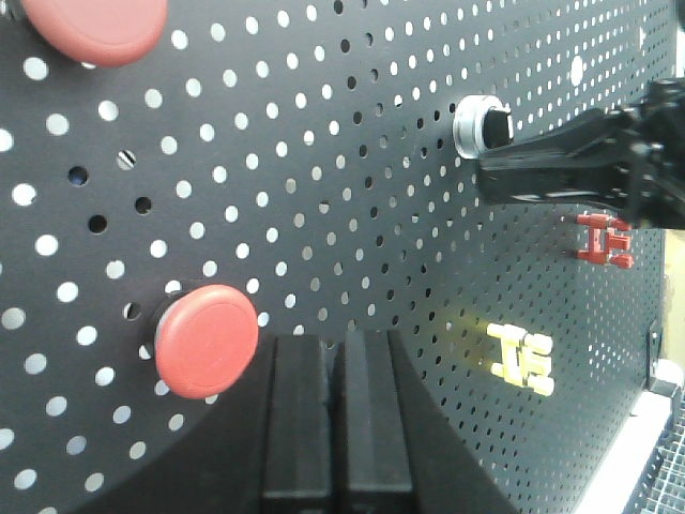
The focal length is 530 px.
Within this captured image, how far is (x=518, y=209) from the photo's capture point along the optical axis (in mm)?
379

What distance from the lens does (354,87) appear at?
0.24 metres

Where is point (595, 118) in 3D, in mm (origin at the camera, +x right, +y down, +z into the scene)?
(130, -57, 261)

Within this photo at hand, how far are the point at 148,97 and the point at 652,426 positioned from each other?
738 mm

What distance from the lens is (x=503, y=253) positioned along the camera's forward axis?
37.3 centimetres

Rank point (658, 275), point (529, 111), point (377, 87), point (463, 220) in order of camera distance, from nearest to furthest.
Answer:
point (377, 87)
point (463, 220)
point (529, 111)
point (658, 275)

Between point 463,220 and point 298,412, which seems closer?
point 298,412

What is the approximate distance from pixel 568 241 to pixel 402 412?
0.42 metres

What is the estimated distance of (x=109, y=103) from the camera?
167 mm

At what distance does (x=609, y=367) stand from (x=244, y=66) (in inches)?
22.06

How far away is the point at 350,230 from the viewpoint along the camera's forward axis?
255 millimetres

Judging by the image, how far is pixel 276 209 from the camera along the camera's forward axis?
0.22 meters

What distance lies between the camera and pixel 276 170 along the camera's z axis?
0.711 feet

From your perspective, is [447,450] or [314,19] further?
[314,19]

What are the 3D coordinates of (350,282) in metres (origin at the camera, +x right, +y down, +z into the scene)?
(0.010, 0.024, 0.260)

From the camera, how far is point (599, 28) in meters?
0.44

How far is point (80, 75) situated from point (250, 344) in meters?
0.11

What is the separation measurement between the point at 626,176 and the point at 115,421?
0.24 meters

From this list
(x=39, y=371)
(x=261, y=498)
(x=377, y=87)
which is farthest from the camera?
(x=377, y=87)

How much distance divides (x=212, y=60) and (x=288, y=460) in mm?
154

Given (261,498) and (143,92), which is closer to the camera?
(261,498)

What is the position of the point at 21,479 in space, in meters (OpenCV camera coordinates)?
(-0.095, 0.076, 0.165)

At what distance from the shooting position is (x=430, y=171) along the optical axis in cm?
29.5
